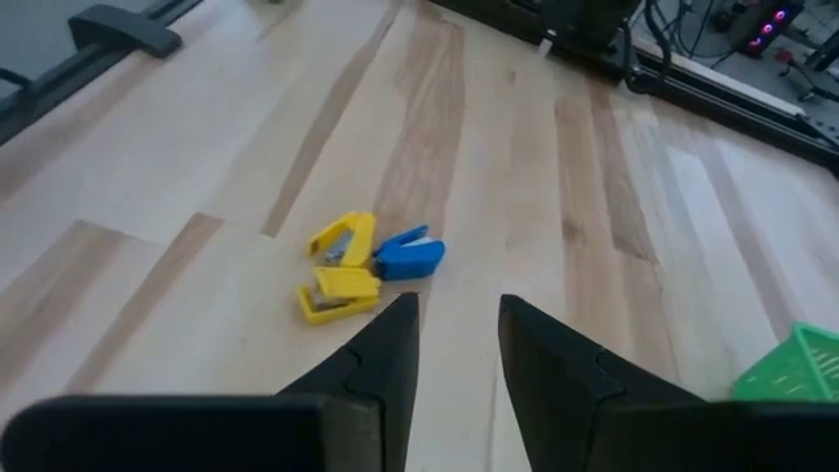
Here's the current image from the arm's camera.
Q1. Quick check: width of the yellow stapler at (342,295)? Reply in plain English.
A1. The span of the yellow stapler at (342,295) from edge to edge is 2.4 centimeters.

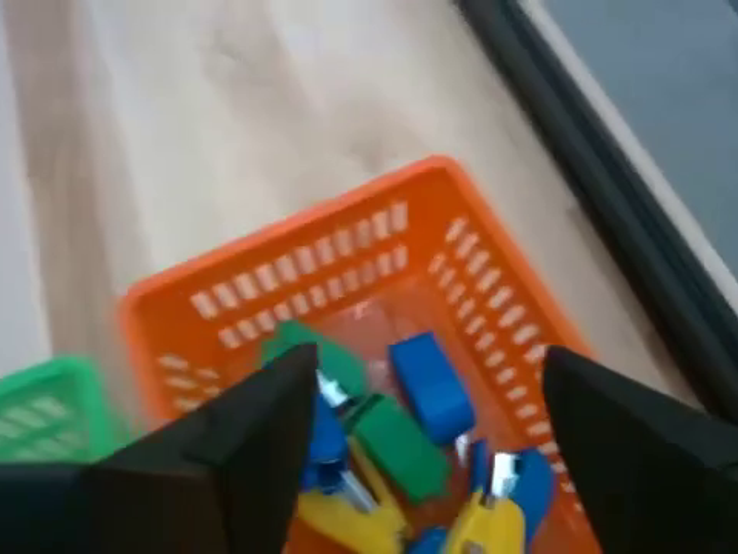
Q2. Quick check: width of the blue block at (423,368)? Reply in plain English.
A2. The span of the blue block at (423,368) from edge to edge is 1.8 centimeters.

